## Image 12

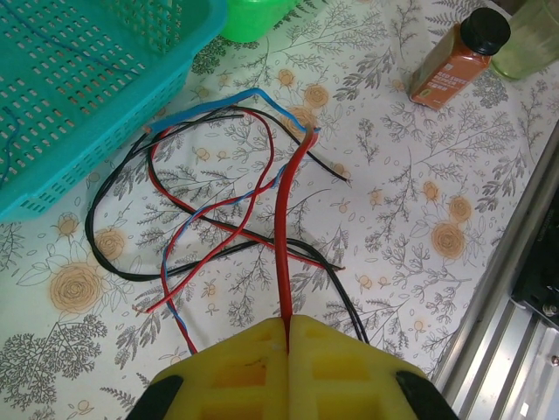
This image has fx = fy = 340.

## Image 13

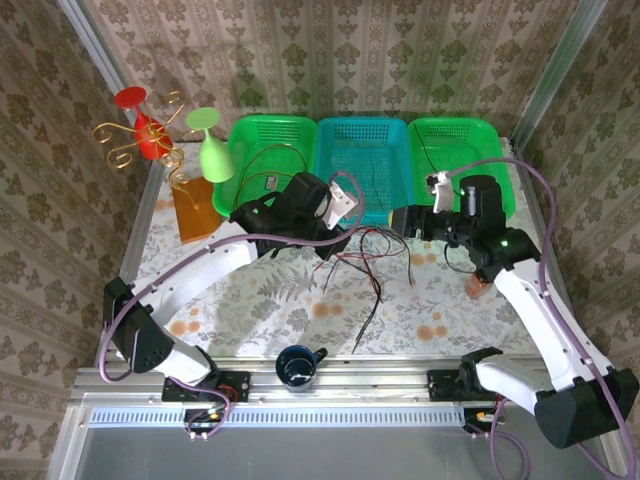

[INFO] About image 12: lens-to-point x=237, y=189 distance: 0.33 m
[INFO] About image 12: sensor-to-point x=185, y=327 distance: 0.29 m
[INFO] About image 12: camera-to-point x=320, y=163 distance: 0.36 m
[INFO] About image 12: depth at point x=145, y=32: 0.33 m
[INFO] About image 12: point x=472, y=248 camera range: 0.37 m
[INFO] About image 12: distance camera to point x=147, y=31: 0.33 m
